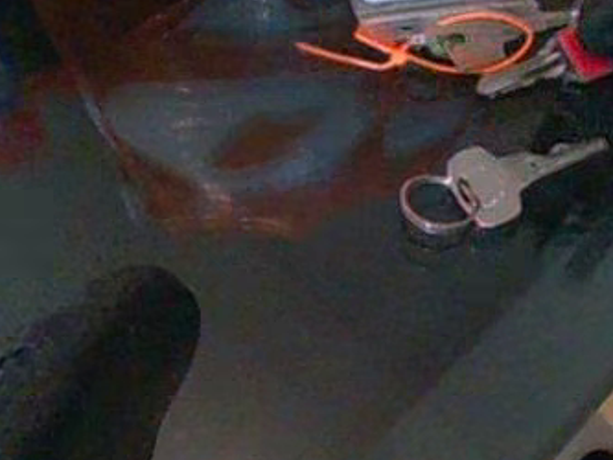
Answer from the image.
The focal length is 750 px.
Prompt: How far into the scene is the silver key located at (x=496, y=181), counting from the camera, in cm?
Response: 21.8

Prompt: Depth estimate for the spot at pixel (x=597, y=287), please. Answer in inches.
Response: 8.0

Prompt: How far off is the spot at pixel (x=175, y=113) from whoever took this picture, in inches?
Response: 9.5

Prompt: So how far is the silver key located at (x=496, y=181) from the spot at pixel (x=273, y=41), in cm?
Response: 8.7

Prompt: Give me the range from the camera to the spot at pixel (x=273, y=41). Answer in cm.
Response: 24.9

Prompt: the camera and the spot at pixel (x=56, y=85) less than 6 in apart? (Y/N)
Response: N

